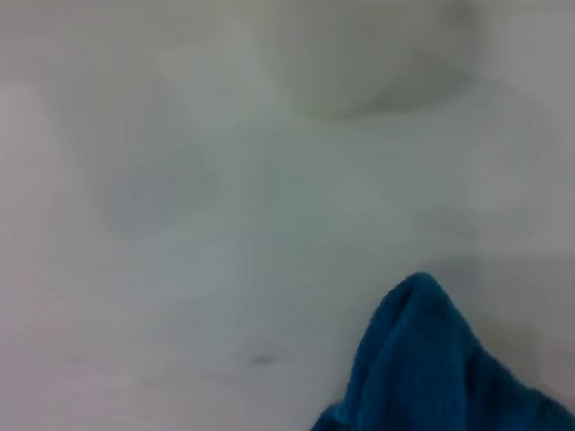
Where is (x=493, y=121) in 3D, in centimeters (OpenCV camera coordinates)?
(7.7, -3.7, 21.1)

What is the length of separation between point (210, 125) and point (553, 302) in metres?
0.149

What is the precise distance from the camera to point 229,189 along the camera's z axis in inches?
8.56

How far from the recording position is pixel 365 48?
217 millimetres

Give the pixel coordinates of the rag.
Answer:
(421, 368)

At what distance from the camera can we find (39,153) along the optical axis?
0.222 meters

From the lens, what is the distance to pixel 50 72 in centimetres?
22.7

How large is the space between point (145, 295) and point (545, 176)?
0.159m

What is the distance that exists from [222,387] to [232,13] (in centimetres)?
15.0

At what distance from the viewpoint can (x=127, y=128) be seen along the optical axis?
224 mm

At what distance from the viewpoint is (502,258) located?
205mm

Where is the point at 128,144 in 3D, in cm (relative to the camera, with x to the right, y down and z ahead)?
(-6.7, -3.0, 22.3)

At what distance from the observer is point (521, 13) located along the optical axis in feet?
0.699

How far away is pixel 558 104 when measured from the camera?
0.211m

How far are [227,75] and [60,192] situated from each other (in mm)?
82
